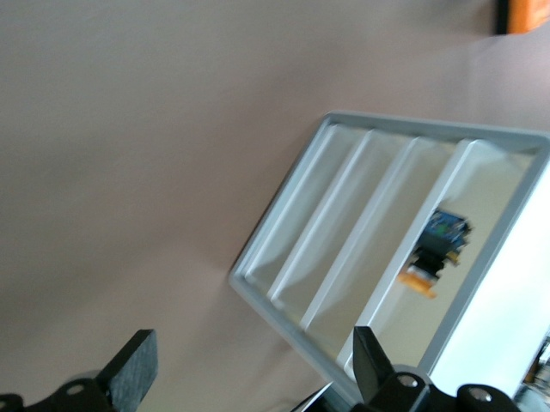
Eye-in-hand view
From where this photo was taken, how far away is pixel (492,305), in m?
0.292 meters
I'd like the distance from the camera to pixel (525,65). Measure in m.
0.780 meters
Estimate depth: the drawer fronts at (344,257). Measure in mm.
367 millimeters
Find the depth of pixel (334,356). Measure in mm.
330 millimeters
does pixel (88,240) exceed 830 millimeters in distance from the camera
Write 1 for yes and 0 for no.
0
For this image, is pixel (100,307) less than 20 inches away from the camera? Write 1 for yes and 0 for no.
1
